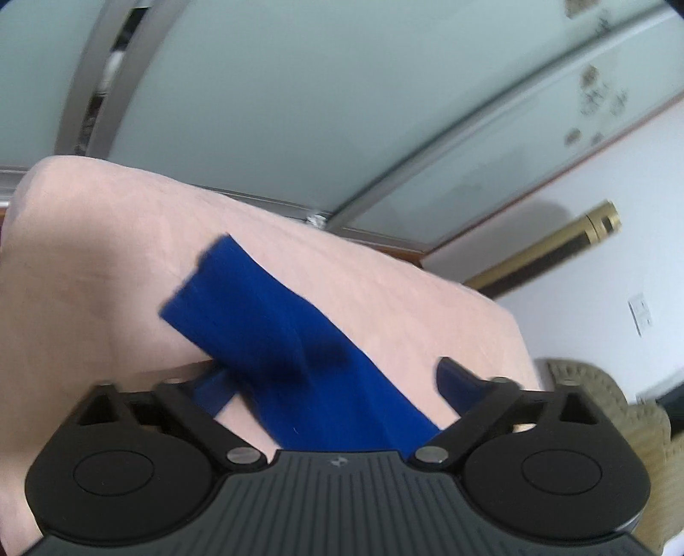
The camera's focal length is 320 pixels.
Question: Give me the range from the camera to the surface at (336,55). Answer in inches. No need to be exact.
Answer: The surface at (336,55) sits about 17 inches away.

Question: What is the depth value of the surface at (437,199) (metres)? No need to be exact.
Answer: Approximately 1.04 metres.

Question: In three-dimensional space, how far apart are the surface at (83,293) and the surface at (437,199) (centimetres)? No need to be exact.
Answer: roughly 108 centimetres

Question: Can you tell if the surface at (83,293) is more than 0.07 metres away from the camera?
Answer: yes

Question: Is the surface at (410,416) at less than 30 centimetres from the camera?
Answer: yes

